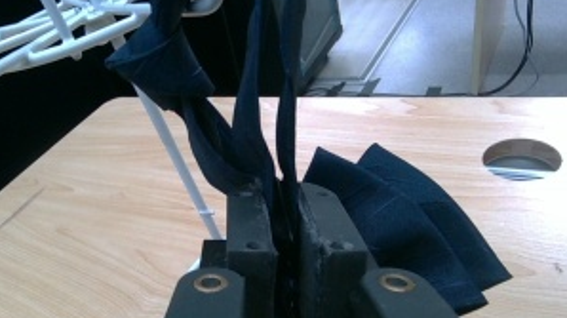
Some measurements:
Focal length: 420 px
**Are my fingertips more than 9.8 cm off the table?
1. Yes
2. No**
1

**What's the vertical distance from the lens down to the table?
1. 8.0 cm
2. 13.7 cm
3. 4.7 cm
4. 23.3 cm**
4

